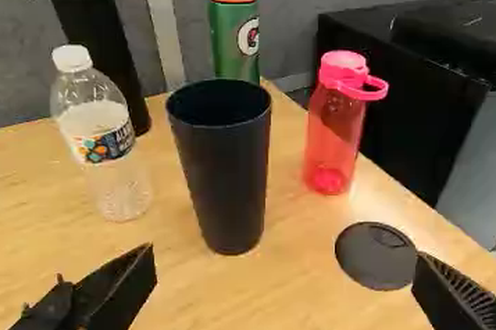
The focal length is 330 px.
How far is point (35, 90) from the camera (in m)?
0.554
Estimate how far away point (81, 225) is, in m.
0.394
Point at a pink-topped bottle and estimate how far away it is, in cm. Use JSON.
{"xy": [346, 86], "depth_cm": 33.6}
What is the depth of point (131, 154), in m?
0.352
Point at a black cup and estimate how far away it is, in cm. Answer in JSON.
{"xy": [220, 117], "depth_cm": 32.7}
